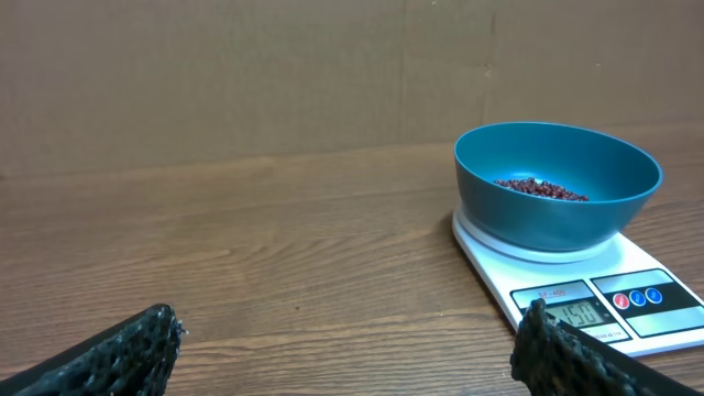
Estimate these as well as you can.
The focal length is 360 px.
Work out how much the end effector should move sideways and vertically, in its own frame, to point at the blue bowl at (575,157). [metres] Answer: 0.233 metres to the right, 0.052 metres down.
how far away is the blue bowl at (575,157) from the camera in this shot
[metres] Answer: ~0.371 metres.
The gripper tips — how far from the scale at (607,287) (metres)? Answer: ~0.287 metres.
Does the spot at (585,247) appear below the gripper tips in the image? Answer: No.
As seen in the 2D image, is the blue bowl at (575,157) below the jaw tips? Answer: No.
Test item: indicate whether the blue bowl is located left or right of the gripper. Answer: Right.
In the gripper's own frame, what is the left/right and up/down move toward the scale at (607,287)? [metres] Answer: 0.208 metres to the right, 0.120 metres down.
